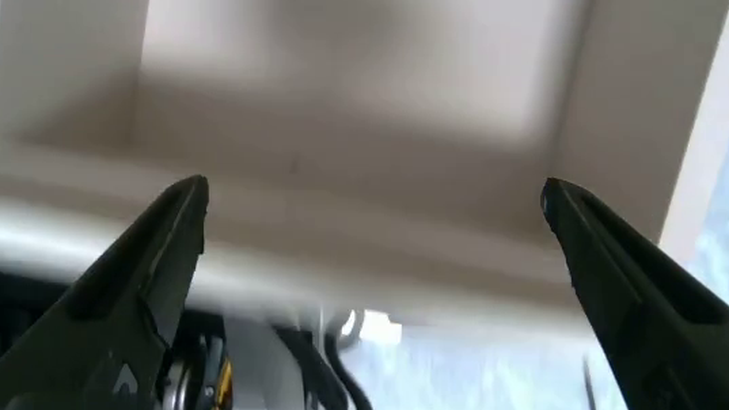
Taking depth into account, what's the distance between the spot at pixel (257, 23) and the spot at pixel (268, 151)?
roughly 10.3 cm
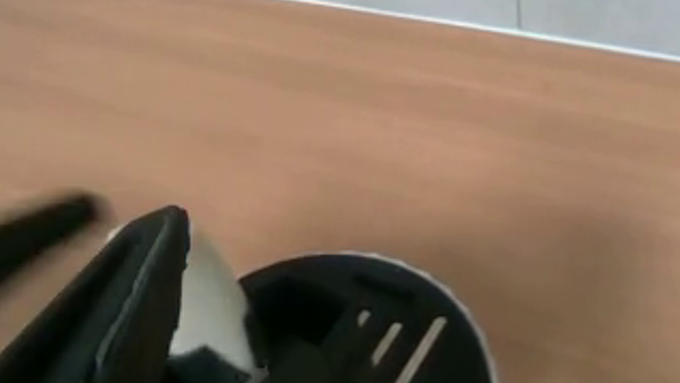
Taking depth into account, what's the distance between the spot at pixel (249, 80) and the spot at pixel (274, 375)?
roughly 59.2 cm
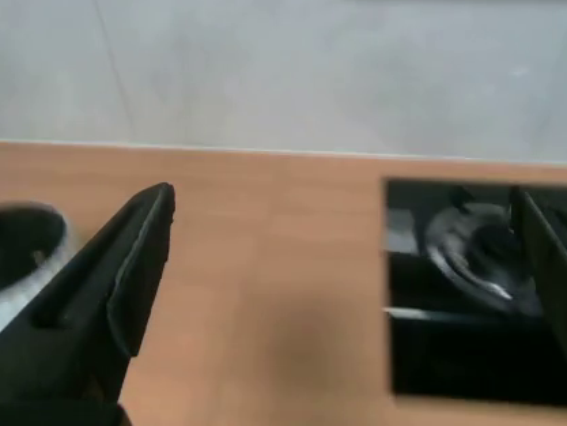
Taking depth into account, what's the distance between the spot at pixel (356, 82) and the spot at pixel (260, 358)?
roughly 52.7 cm
